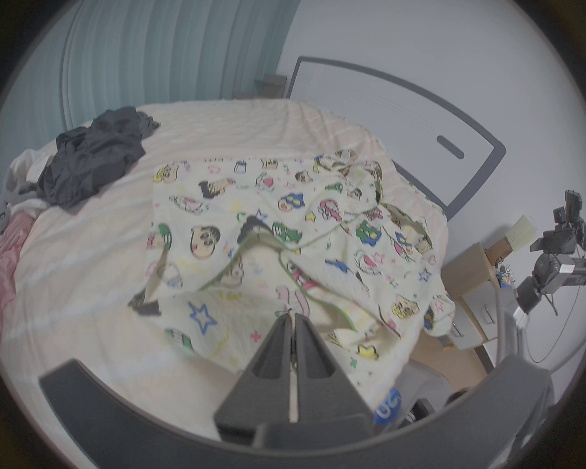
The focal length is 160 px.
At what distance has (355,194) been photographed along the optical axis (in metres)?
0.341

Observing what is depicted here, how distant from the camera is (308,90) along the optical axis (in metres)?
0.924

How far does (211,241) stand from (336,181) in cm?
29.5

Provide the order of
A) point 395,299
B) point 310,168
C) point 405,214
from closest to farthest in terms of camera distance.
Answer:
point 395,299 → point 405,214 → point 310,168

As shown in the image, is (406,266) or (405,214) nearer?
(406,266)

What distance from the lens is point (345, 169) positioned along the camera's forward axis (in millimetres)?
420

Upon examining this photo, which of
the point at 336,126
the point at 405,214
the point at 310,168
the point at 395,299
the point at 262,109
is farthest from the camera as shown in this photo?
the point at 262,109

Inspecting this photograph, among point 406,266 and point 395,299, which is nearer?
point 395,299

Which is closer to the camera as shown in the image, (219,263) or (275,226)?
(219,263)

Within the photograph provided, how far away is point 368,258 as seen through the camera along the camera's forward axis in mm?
230

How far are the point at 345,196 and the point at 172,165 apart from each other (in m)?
0.345

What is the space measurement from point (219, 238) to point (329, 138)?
0.540 m

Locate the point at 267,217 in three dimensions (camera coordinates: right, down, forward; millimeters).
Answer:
(-35, -23, 216)

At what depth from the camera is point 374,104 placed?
666 mm

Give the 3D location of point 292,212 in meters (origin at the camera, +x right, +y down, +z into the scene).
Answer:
(0.000, -0.034, 0.249)

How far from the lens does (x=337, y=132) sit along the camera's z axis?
1.716ft

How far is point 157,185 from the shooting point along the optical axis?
0.651 ft

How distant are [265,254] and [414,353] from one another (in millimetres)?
273

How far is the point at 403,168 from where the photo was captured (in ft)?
2.272

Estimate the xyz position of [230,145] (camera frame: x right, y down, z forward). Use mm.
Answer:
(-155, -222, 349)

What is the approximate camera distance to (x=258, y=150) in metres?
0.360

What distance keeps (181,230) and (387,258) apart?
31.0 cm

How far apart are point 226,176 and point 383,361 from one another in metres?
0.364
